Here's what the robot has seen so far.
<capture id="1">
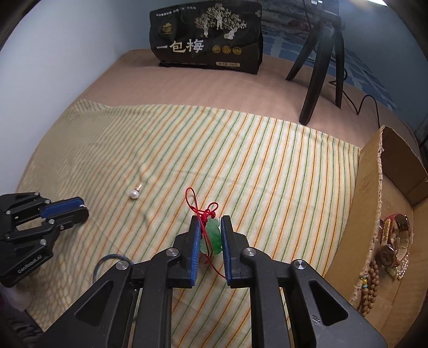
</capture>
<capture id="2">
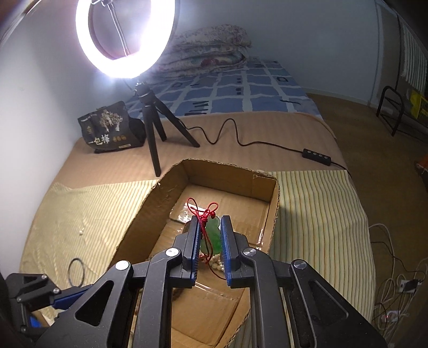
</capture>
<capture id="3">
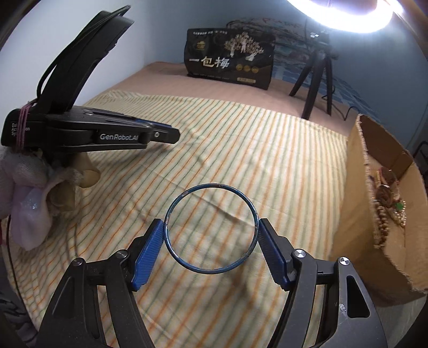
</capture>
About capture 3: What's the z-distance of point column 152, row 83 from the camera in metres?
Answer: Approx. 0.377 m
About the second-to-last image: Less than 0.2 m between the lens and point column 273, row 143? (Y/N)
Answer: N
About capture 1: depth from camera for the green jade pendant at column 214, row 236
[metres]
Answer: Approx. 0.122 m
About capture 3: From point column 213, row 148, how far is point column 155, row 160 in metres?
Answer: Approx. 0.072 m
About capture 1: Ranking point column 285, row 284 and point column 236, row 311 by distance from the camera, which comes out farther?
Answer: Point column 236, row 311
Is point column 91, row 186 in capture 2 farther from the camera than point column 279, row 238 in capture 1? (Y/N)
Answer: Y
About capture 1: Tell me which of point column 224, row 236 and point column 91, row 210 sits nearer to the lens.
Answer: Point column 224, row 236
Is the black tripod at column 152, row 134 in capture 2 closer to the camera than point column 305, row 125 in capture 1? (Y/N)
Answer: N
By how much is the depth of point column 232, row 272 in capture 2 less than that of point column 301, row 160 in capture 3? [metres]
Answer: 0.121 m
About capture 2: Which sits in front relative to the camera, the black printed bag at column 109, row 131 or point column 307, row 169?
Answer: Point column 307, row 169
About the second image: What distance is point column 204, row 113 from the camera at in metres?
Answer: Approx. 0.527 m
